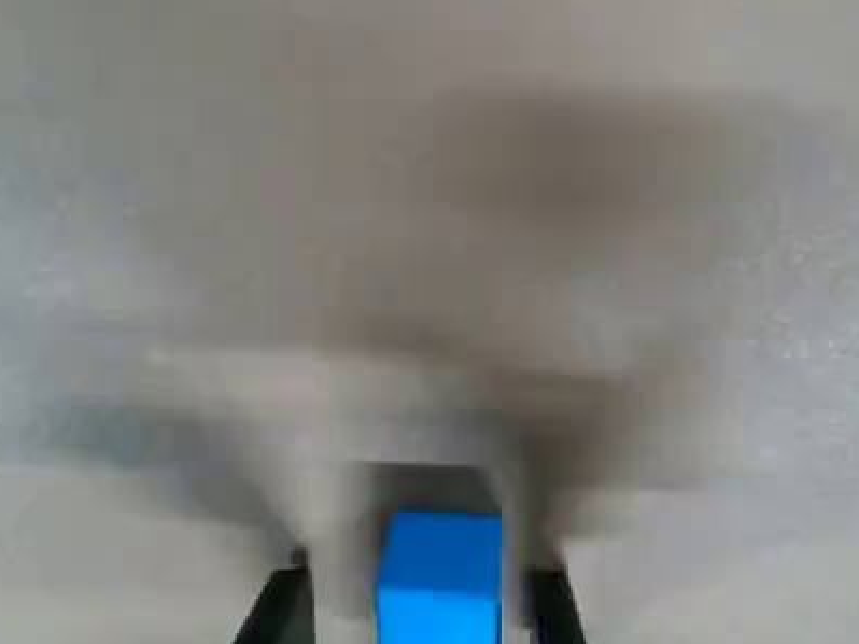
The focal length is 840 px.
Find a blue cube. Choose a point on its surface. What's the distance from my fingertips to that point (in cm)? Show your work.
Where the fingertips would meet: at (424, 601), depth: about 15.6 cm
Blue cube: at (440, 591), depth: about 12.8 cm
Ahead = object depth - fingertip depth = 12.8 - 15.6 = -2.8 cm
Right of the fingertips: about 0.4 cm
Down from the fingertips: about -1.1 cm
Distance = sqrt(ahead^2 + right^2 + down^2) = sqrt((-2.8)^2 + 0.4^2 + (-1.1)^2) = 3.0 cm
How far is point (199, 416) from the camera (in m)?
0.137
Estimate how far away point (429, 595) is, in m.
0.127
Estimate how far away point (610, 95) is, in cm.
11.2
